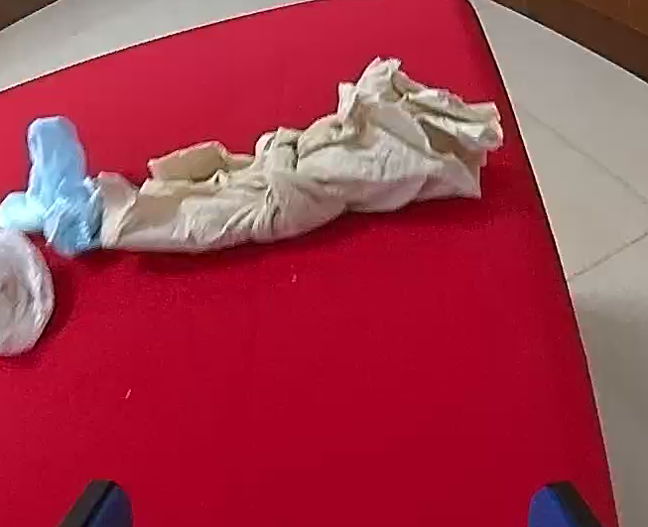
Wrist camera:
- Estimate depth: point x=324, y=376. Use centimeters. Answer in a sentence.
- Point x=324, y=376 lies at roughly 18.2 cm from the camera.
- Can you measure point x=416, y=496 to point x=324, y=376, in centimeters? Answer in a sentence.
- The vector from point x=416, y=496 to point x=324, y=376 has a length of 4.8 cm.
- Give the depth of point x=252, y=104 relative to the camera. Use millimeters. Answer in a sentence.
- Along the camera's viewing axis, point x=252, y=104 is 309 mm out.
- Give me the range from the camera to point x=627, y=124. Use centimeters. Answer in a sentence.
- The distance between the lens and point x=627, y=124 is 95.7 cm.
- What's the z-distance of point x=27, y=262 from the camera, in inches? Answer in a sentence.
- Point x=27, y=262 lies at roughly 8.9 in from the camera.
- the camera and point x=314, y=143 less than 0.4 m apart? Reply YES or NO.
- YES
